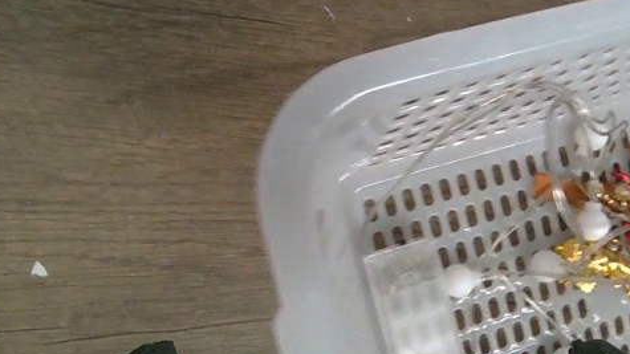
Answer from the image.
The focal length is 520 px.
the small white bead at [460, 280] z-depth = 24.3 cm
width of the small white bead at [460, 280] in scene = 1.6 cm
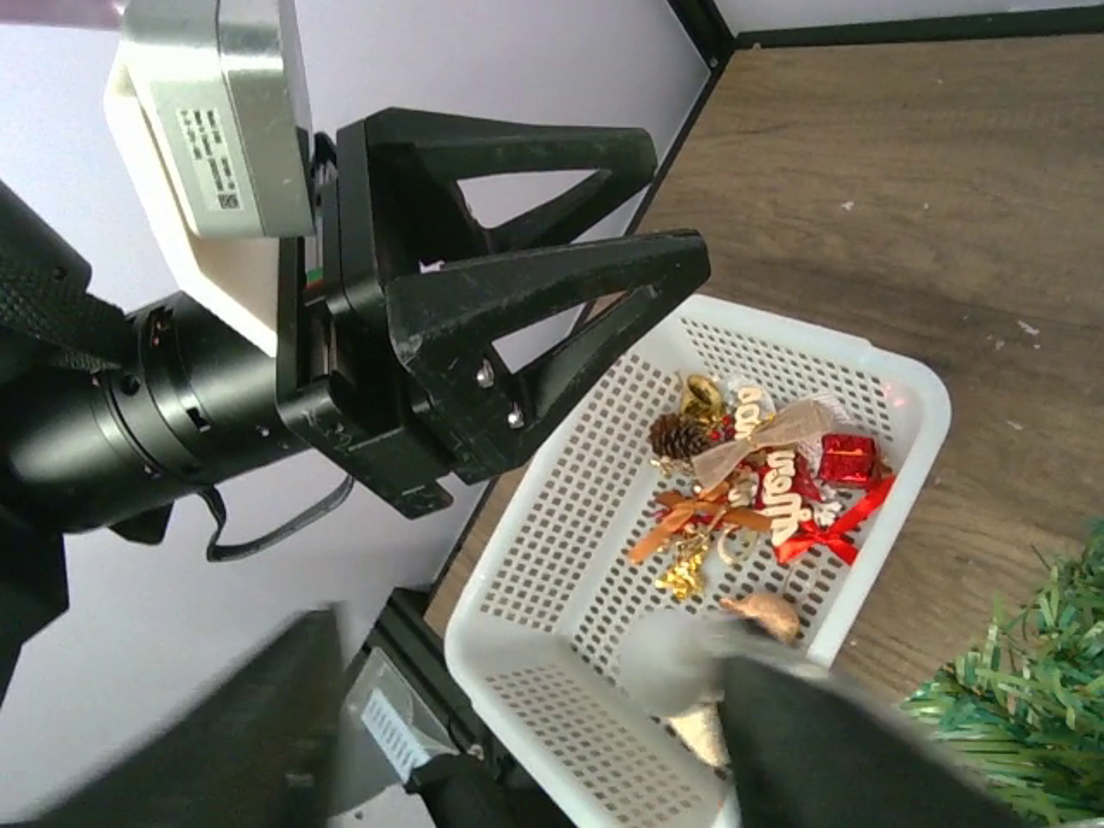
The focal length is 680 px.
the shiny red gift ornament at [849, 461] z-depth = 46.1 cm
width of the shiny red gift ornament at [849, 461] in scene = 3.9 cm
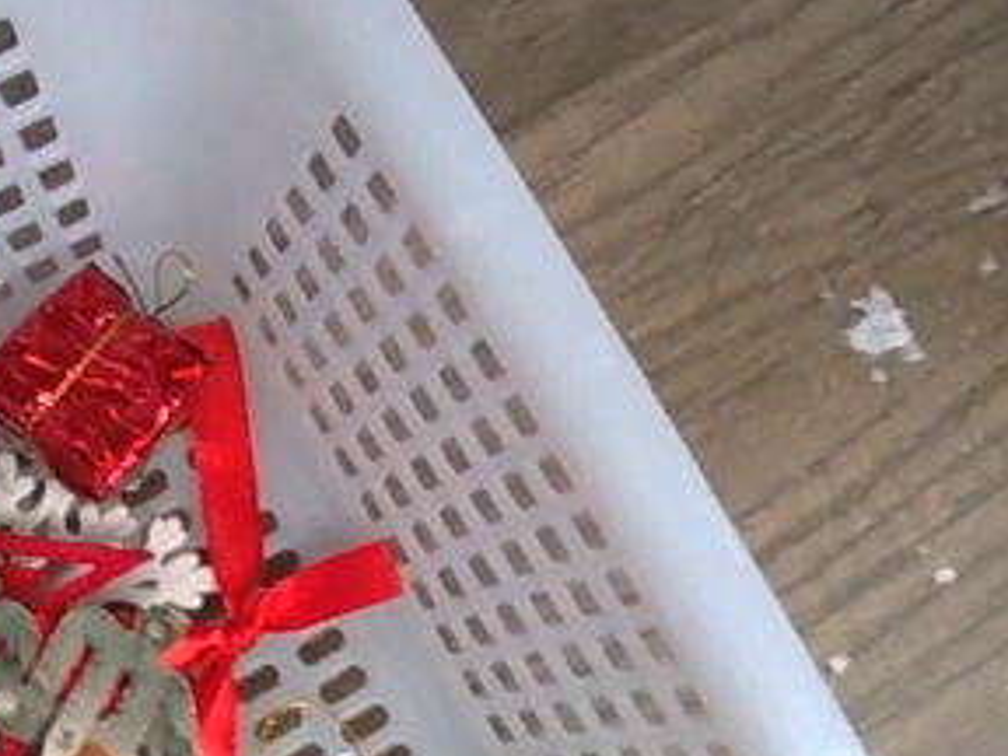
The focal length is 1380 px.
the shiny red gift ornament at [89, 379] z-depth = 25.4 cm
